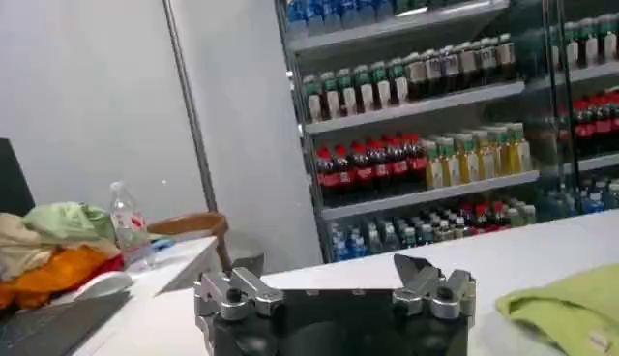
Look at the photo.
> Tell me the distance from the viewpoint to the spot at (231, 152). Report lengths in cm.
186.7 cm.
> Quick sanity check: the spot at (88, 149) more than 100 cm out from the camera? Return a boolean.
true
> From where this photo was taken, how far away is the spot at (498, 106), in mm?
1473 mm or so.
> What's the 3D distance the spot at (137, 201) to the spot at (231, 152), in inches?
Somewhere around 26.0 in.
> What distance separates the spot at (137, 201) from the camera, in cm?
Roughly 193.2 cm from the viewpoint.
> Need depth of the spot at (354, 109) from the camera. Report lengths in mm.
The spot at (354, 109) sits about 1296 mm away.
